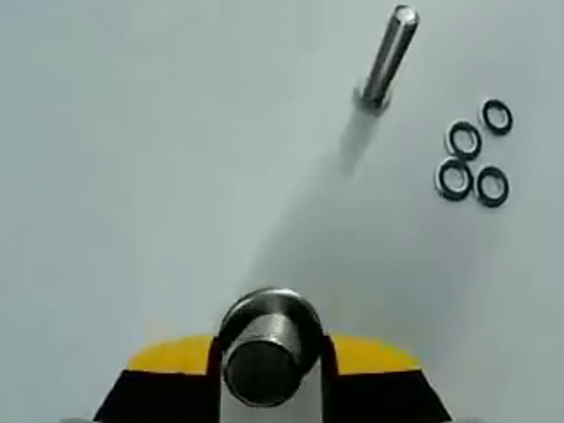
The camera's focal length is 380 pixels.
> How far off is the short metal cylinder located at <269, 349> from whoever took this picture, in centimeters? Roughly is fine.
Estimated at 9 cm.
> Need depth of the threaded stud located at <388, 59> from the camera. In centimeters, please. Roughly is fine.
Roughly 13 cm.
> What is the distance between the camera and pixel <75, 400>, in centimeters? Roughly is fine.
The camera is 14 cm from pixel <75, 400>.
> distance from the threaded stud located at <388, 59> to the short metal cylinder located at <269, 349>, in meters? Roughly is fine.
About 0.11 m apart.
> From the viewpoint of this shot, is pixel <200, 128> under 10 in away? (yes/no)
yes
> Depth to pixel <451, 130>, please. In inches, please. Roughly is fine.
Approximately 6 in.
